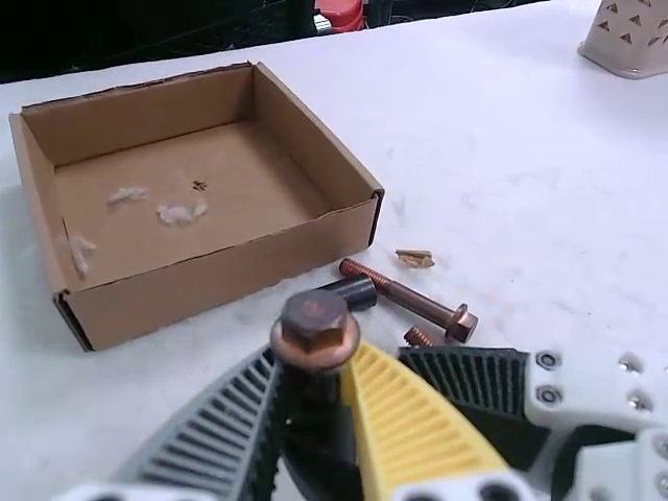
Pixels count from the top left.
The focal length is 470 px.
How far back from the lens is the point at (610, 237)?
About 308 millimeters.
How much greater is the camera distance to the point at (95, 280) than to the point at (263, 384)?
About 168 millimeters.
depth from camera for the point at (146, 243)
About 300 millimeters.
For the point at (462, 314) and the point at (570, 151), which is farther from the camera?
The point at (570, 151).
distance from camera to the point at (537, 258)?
About 297 millimeters.
